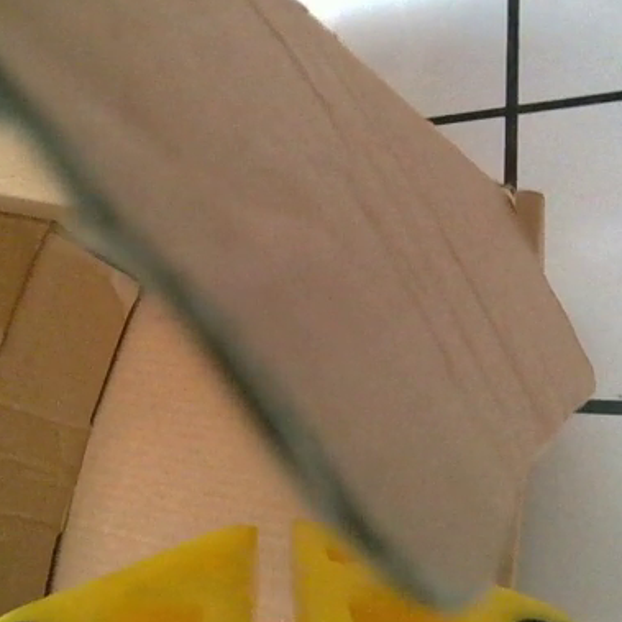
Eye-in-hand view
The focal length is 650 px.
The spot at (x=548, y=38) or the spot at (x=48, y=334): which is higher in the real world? The spot at (x=48, y=334)
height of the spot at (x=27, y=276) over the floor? 6 cm
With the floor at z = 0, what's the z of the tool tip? 10 cm
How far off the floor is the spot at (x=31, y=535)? 2 cm
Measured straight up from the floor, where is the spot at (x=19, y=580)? 2 cm
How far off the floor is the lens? 19 cm
